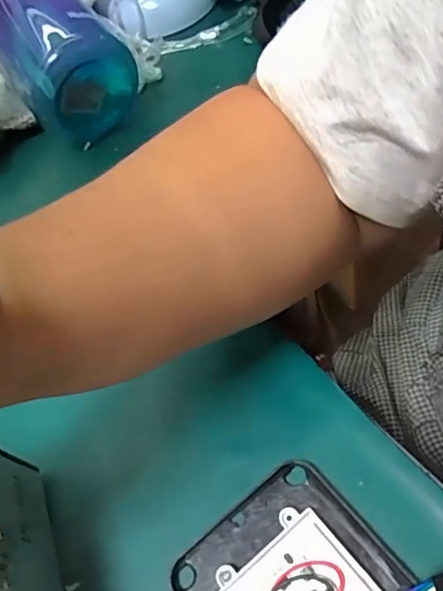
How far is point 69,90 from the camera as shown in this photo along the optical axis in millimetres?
411

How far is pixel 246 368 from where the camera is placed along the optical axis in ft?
1.015

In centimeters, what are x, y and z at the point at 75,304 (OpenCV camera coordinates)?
(-4.8, 0.3, 18.6)

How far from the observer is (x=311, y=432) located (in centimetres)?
28.7

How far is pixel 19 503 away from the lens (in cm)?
26.6

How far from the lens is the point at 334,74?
227mm

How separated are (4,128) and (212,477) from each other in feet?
1.144

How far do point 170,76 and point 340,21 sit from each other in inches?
11.89

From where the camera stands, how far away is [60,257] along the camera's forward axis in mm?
187

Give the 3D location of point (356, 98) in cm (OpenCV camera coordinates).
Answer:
(5.8, -8.3, 22.9)

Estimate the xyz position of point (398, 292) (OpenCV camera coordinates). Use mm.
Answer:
(170, -2, 504)

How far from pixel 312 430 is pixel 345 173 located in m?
0.135

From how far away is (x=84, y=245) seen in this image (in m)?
0.194

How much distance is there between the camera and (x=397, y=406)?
1.414 ft

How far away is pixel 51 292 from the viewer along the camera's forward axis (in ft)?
0.595
